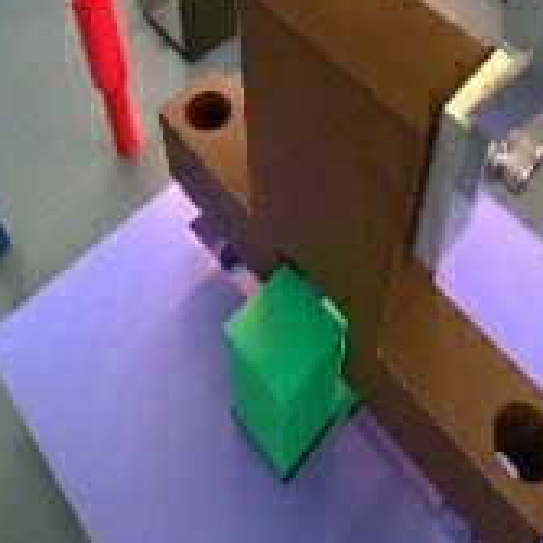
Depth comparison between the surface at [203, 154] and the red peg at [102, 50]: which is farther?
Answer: The red peg at [102, 50].
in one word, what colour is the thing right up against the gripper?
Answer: green
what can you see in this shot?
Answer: there's a green block, a brown gripper part with metal fittings, a red rod, a pale purple sheet and a bit of something blue at the edge.
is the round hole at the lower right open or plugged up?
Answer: open, nothing in it
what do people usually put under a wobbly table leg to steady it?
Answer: a folded bit of paper or card
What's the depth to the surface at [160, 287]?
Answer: 25.0 centimetres.
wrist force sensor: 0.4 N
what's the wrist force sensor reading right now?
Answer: it's reading 0.4 N.
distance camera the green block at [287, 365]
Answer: 17.0 centimetres.
